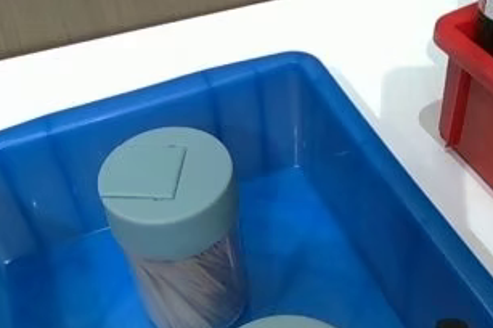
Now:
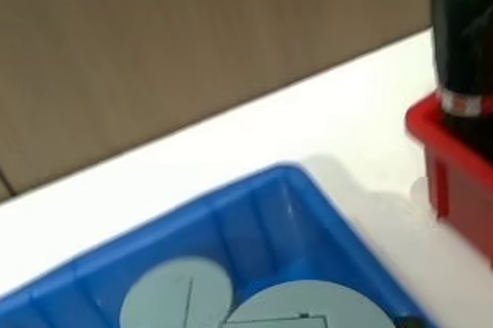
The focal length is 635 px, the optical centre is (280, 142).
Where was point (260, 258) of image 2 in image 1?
[254, 157]
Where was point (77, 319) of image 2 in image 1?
[43, 185]
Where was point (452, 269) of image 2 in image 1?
[456, 199]
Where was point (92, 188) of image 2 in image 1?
[71, 66]
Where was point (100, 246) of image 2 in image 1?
[80, 107]
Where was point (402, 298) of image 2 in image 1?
[421, 202]
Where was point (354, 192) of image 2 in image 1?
[357, 109]
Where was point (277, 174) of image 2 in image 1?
[287, 61]
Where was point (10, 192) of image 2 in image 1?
out of view
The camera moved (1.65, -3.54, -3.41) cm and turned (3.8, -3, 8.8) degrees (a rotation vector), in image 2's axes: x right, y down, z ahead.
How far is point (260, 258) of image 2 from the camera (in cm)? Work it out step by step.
In image 1: (254, 157)
Lens distortion: small
Corrected for the turn = (254, 157) rotated by (-3.8, 3, -8.8) degrees = (293, 200)
Shift in y = 200 - 258 = -58 px
Pixels from centre = 200 - 142 = 58 px
Depth = (focal length * move down - pixels from centre * move ahead) / shift = (635 * (-3.54) - 58 * (-3.41)) / (-58) = (-2247.9 - (-197.78)) / (-58) = -2050.12 / (-58) = 35.3 cm
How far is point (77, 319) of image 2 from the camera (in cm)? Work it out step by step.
In image 1: (43, 185)
Lens distortion: small
Corrected for the turn = (43, 185) rotated by (-3.8, 3, -8.8) degrees = (91, 259)
Shift in y = 259 - 319 = -60 px
Pixels from centre = 259 - 142 = 117 px
Depth = (focal length * move down - pixels from centre * move ahead) / shift = (635 * (-3.54) - 117 * (-3.41)) / (-60) = (-2247.9 - (-398.97)) / (-60) = -1848.93 / (-60) = 30.8 cm
